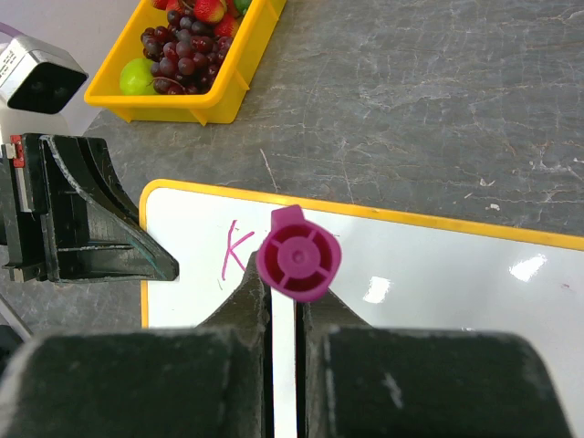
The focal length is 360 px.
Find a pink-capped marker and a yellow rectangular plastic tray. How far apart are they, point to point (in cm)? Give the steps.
Pink-capped marker: pixel (298, 255), depth ≈ 7.7 cm
Yellow rectangular plastic tray: pixel (215, 107), depth ≈ 43.0 cm
Difference in the image plane ≈ 17.0 cm
Depth difference = 43.0 − 7.7 = 35.3 cm
Straight-line distance = √(difference in the image plane² + depth difference²) = √(17.0² + 35.3²) = 39.2 cm
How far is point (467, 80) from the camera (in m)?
0.362
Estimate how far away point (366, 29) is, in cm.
44.4
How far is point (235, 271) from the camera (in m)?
0.225
